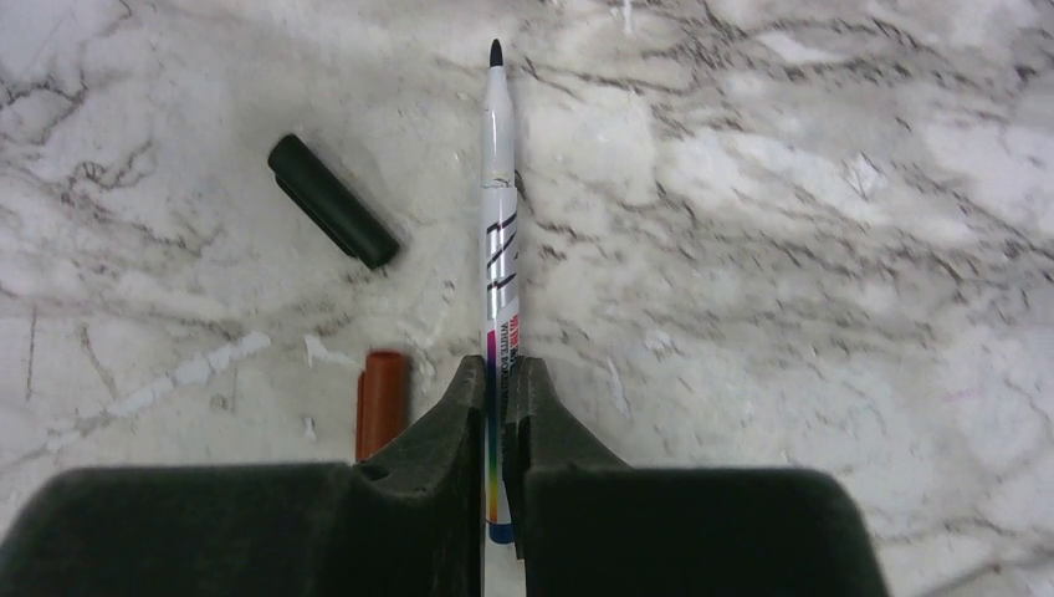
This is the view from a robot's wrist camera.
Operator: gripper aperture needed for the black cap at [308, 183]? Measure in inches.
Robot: 0.5 inches.
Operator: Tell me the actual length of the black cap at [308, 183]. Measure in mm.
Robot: 42 millimetres.
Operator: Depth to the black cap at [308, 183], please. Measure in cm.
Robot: 14.4 centimetres.
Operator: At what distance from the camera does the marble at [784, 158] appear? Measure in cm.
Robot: 14.0 centimetres.
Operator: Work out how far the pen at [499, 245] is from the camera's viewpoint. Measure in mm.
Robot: 143 millimetres.
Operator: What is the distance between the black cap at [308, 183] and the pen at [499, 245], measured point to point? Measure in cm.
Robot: 5.4 centimetres.
